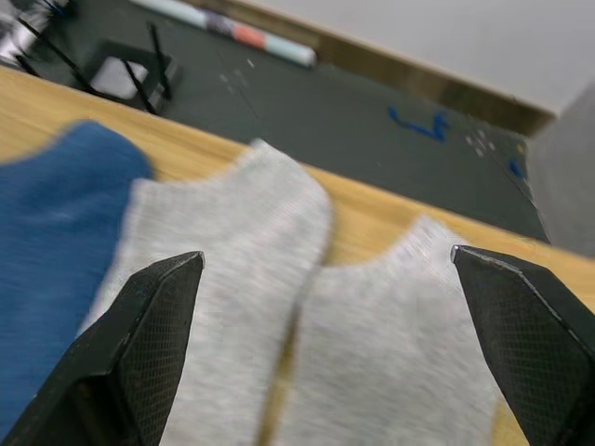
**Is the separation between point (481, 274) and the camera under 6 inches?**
yes

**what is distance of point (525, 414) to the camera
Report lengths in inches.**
I'd estimate 2.8 inches.

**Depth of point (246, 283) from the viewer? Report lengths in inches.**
Close to 6.0 inches.

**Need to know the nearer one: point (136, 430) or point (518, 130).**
Point (136, 430).

